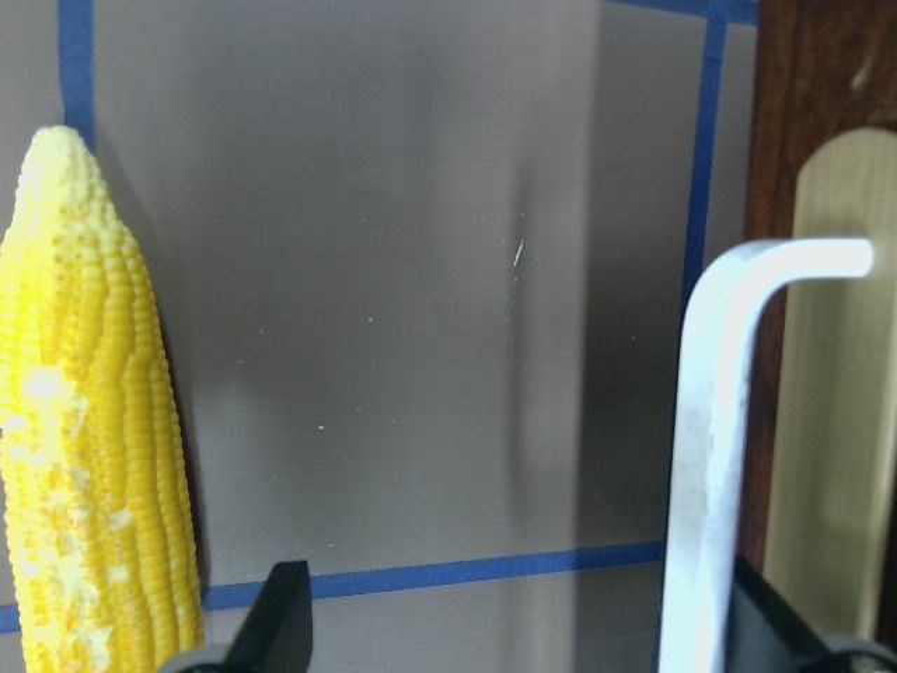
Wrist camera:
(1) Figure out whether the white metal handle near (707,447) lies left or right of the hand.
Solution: right
